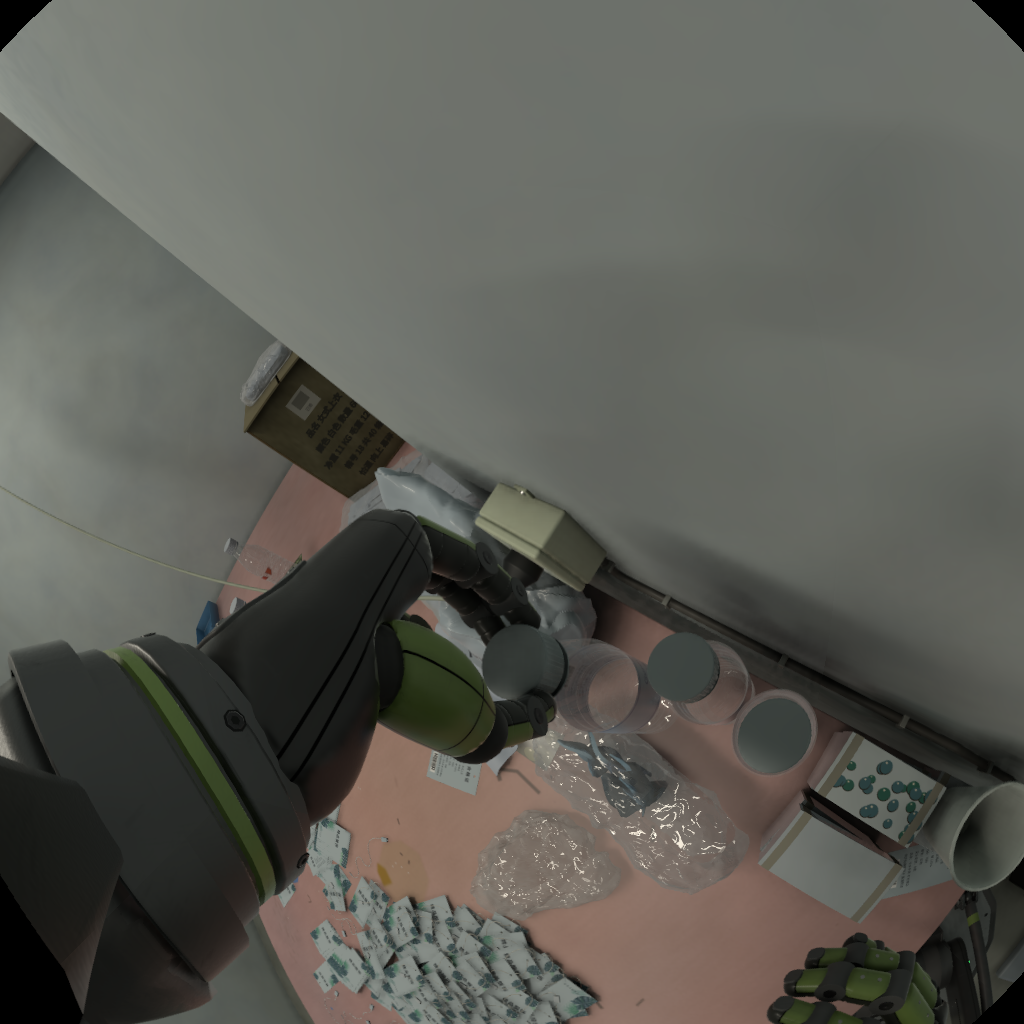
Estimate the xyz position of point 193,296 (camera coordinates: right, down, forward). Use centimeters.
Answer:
(-113.5, -76.8, 102.9)

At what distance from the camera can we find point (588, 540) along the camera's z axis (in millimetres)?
348

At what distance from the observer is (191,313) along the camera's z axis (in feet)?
3.440

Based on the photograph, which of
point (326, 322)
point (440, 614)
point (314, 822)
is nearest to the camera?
point (314, 822)

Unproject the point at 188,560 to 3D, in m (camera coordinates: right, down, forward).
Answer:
(-1.298, 0.195, 1.305)

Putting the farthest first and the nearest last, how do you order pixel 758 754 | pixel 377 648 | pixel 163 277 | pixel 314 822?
pixel 163 277 > pixel 758 754 > pixel 377 648 > pixel 314 822

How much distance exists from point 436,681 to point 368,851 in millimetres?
644

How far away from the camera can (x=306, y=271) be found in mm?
158

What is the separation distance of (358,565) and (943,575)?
164mm

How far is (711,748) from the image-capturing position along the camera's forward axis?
325 mm

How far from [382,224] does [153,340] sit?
1604mm

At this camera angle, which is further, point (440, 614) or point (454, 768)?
point (454, 768)

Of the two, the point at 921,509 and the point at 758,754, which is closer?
the point at 921,509

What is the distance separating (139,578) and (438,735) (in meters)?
1.831

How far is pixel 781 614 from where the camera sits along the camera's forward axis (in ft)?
0.674

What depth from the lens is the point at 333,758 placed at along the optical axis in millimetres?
64

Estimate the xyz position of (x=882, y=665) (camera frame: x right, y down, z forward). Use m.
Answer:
(0.210, 0.087, 0.157)

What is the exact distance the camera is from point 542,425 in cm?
18.1

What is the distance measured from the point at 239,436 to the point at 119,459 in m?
0.506

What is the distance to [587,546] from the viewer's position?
13.76 inches

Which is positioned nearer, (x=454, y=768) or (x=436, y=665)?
(x=436, y=665)

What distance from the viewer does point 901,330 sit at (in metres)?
0.039

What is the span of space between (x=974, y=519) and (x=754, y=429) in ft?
0.201
